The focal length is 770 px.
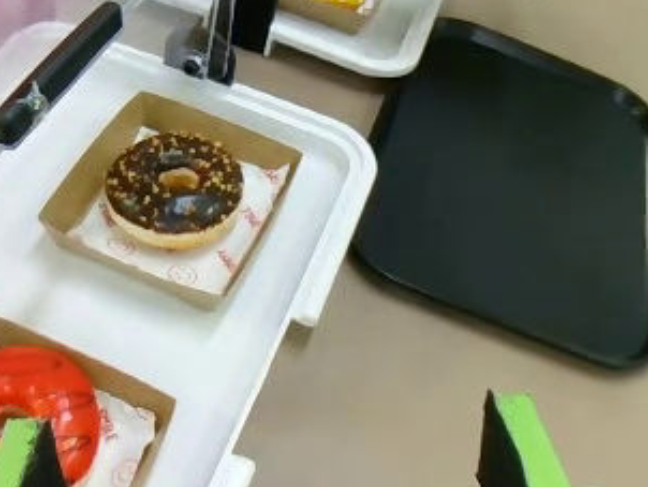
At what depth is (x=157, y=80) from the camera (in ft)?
1.849

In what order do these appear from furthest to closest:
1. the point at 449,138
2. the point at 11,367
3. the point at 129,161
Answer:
the point at 449,138 → the point at 129,161 → the point at 11,367

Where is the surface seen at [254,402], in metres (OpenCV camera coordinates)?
(-0.039, 0.093, 0.442)

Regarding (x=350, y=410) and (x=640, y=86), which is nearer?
(x=350, y=410)

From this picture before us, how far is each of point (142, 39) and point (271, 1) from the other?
0.109 m

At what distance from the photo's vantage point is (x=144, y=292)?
0.464 metres

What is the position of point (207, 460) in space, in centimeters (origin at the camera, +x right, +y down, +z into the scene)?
(-6.2, 11.8, 40.4)

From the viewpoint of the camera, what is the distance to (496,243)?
1.841 ft

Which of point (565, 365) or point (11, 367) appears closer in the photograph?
point (11, 367)

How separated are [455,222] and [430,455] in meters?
0.189

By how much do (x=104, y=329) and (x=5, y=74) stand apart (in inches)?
6.99

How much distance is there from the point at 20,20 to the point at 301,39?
0.324 metres

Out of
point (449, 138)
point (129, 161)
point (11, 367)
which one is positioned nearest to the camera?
point (11, 367)

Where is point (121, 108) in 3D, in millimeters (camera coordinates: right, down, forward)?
(-140, -94, 518)

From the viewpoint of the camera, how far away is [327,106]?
2.039 ft

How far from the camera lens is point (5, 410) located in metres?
0.366

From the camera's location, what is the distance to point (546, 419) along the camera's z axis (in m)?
0.479

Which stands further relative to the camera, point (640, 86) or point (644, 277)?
point (640, 86)

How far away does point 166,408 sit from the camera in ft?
1.307

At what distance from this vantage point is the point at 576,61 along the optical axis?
0.750 meters

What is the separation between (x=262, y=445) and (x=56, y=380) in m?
0.121

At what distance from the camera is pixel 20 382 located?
0.374 m
